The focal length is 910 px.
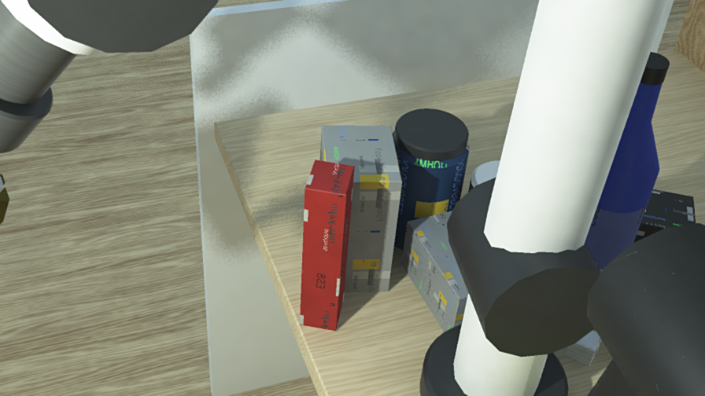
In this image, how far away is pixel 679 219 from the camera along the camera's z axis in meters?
1.00

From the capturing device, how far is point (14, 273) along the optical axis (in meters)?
1.91

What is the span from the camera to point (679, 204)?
1.02 m

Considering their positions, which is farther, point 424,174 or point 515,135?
point 424,174

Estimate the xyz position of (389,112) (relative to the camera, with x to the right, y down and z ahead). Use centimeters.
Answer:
(5.2, -11.8, 125.6)

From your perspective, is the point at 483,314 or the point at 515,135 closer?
the point at 515,135

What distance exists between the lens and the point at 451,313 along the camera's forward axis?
92.6 cm

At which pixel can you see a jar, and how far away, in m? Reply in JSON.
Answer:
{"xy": [429, 164], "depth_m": 0.955}

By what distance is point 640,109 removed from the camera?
0.84m

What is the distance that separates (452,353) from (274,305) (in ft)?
2.44

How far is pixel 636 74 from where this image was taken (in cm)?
62.0

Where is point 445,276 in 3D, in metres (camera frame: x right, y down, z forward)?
(0.095, 0.080, 0.922)

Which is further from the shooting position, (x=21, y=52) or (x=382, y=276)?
(x=382, y=276)

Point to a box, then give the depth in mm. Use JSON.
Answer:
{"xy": [325, 243], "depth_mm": 867}

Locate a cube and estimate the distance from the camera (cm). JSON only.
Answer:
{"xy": [585, 349], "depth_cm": 91.9}

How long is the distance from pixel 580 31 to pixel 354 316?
0.46 meters

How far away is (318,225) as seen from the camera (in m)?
0.85

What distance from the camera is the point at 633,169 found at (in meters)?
0.86

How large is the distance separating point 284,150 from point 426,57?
30.8 cm

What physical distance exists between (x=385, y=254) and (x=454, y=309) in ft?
0.31
